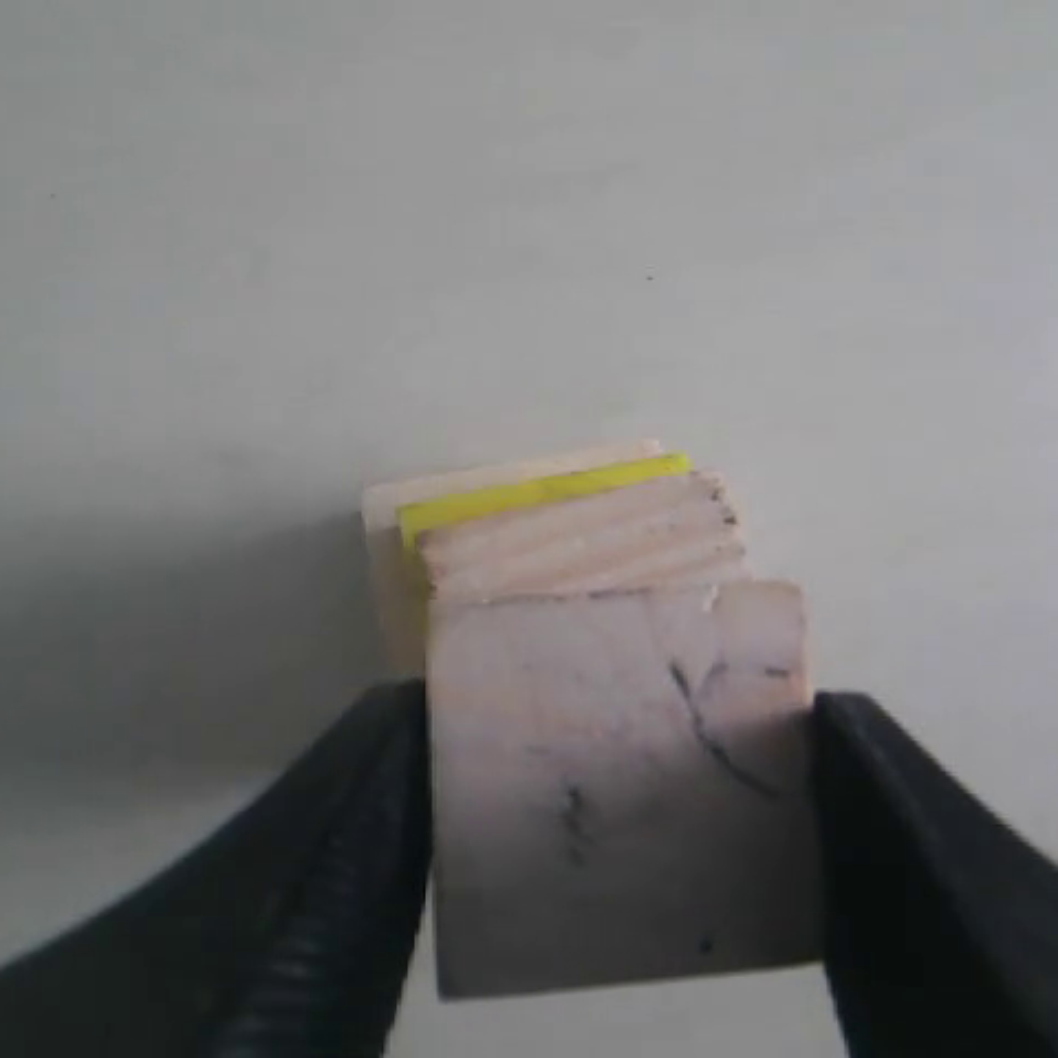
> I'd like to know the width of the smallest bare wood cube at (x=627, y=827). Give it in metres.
0.04
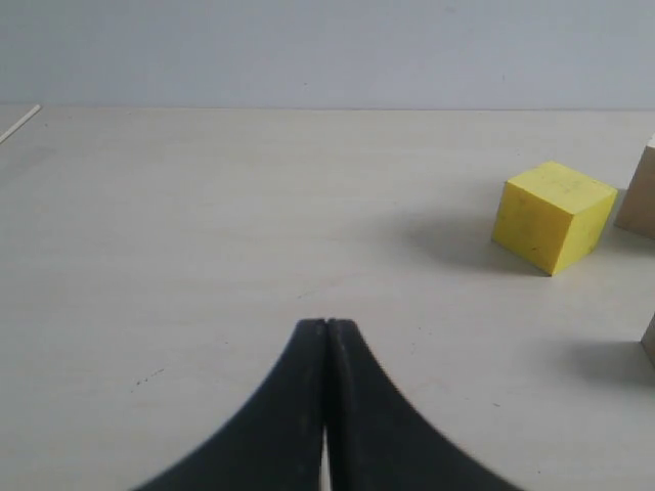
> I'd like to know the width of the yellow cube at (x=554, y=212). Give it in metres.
0.08
